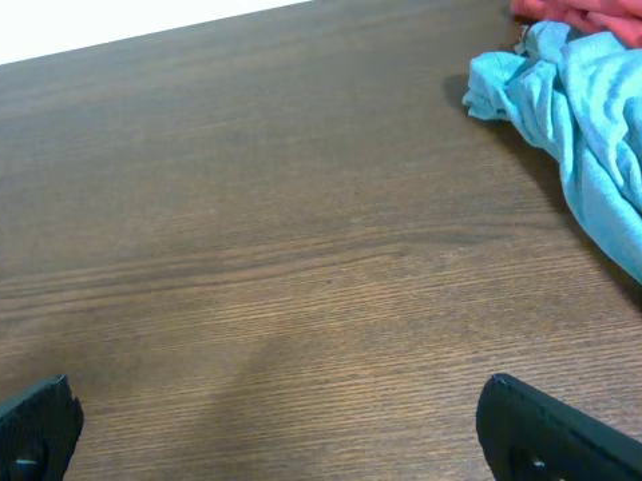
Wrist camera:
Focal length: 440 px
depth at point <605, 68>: 30.7 centimetres
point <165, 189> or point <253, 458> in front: Point <253, 458>
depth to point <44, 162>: 37.2 centimetres
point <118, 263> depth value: 28.6 centimetres
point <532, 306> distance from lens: 24.4 centimetres
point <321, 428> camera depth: 20.9 centimetres
